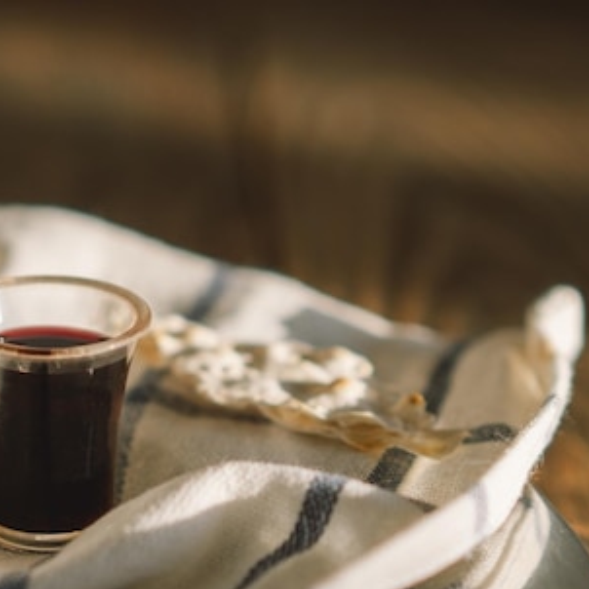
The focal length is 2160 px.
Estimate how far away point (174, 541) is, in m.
0.331
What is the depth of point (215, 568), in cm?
33.4
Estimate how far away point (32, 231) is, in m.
0.447
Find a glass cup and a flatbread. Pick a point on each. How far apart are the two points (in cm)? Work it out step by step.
Glass cup: pixel (45, 398), depth: about 34.9 cm
Flatbread: pixel (293, 387), depth: about 38.9 cm
Difference across the image: about 4.5 cm
Depth difference = 38.9 - 34.9 = 4.0 cm
Total distance = sqrt(difference across the image^2 + depth difference^2) = sqrt(4.5^2 + 4.0^2) = 6.0 cm
